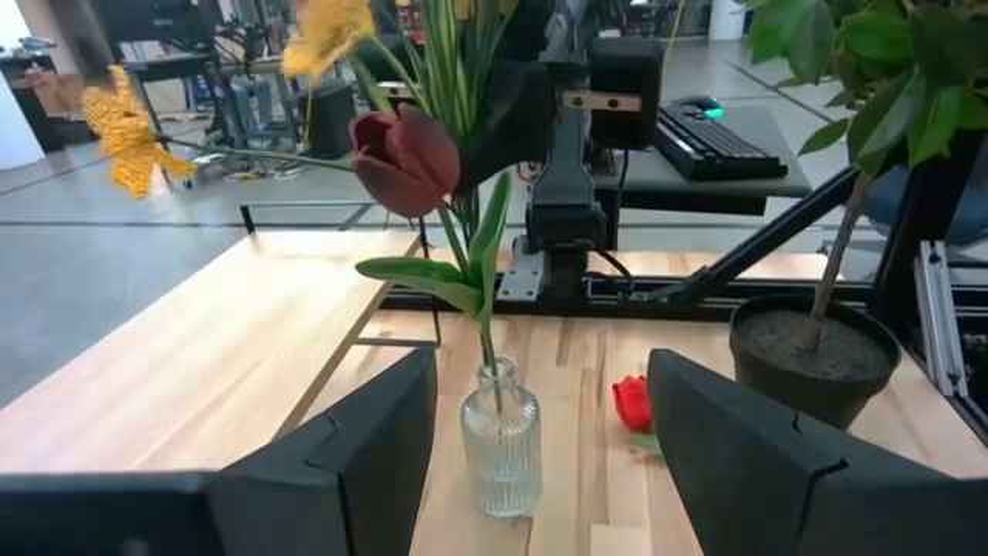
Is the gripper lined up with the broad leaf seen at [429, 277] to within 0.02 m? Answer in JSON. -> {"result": false}
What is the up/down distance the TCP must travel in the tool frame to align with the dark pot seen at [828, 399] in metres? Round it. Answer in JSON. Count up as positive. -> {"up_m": -0.15}
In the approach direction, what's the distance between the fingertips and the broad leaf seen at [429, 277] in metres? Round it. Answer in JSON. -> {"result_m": 0.14}
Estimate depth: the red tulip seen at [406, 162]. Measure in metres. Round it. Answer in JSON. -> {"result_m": 0.18}
